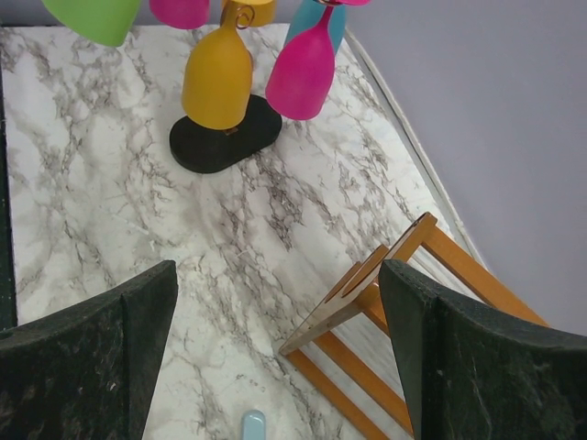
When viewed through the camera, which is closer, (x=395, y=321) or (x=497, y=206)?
(x=395, y=321)

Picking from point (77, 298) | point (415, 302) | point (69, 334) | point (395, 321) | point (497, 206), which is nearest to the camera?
point (69, 334)

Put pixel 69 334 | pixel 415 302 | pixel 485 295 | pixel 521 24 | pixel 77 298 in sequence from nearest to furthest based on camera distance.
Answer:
pixel 69 334 → pixel 415 302 → pixel 485 295 → pixel 77 298 → pixel 521 24

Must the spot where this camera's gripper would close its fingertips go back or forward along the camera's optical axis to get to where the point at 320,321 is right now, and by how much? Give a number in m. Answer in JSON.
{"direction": "forward", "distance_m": 0.189}

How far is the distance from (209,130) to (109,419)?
59.3 cm

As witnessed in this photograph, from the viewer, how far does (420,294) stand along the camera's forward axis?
10.4 cm

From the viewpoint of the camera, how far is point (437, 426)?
9.4 centimetres

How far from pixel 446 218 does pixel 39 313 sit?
2.247ft

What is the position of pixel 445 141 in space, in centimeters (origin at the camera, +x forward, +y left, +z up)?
(71.9, -30.0, 16.0)

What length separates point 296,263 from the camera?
583 millimetres

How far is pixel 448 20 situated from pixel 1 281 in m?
0.83

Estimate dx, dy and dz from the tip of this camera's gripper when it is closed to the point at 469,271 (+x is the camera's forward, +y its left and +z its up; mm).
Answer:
(147, -150, -23)

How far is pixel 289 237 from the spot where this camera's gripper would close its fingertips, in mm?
452

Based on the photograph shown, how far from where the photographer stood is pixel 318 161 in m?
0.69

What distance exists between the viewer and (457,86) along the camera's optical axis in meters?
0.67

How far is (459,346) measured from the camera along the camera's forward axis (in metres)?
0.08

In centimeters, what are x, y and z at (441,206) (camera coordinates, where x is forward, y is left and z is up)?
(71.7, -29.2, 3.0)

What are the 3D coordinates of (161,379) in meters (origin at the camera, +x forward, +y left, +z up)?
(0.465, 0.173, -0.204)

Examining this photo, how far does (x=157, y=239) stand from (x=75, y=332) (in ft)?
1.62

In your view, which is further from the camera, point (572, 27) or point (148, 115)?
point (148, 115)

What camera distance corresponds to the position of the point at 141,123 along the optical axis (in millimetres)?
631

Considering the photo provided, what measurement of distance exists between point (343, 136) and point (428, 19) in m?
0.28

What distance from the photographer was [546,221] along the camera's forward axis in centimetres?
56.5

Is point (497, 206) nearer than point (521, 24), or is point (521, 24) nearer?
point (521, 24)

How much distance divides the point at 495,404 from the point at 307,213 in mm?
564

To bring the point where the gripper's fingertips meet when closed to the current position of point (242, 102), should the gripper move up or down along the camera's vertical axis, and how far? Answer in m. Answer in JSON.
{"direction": "up", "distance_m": 0.163}

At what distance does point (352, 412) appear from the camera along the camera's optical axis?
19.10 inches
